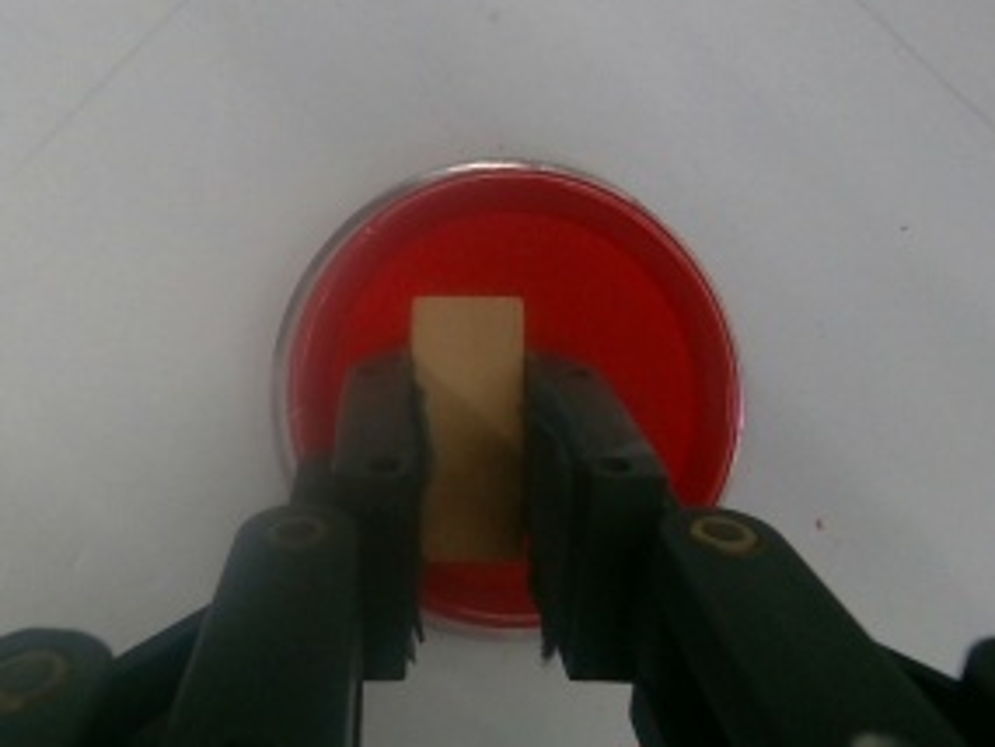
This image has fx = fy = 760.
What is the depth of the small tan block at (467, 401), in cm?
9.8
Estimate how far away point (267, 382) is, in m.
0.14
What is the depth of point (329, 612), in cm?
6.3
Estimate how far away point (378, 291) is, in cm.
12.5
